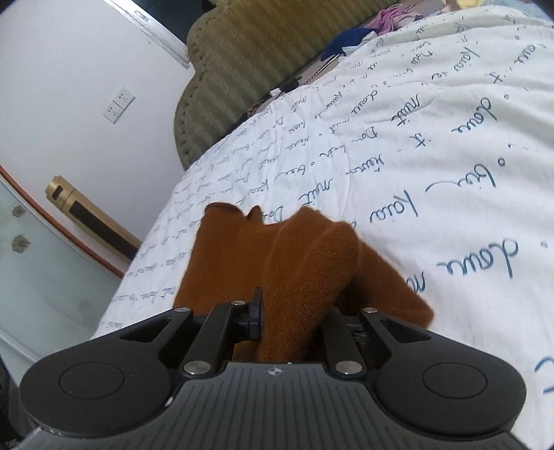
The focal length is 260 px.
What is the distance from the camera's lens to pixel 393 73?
288 millimetres

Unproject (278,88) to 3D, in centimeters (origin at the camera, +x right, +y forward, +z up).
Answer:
(2.5, 110.1, 68.0)

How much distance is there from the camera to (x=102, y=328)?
1.564ft

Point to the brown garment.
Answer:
(301,270)

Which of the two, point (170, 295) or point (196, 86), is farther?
point (196, 86)

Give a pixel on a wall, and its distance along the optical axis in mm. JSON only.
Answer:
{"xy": [87, 87], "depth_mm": 904}

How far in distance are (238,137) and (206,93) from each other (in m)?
0.696

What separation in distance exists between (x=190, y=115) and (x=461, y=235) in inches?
48.54

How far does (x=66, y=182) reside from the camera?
92.2cm

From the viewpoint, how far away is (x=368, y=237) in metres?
0.175

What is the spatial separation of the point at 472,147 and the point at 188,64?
130.3 cm

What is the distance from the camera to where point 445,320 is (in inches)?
4.07

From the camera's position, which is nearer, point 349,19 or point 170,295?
point 170,295

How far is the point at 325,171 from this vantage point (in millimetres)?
273

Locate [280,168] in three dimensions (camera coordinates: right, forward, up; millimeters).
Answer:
(10, 357, 88)

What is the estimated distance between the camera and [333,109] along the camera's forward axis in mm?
354

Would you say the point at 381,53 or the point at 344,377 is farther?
the point at 381,53

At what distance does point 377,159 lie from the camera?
0.217m

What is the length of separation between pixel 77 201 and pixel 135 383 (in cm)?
125.4
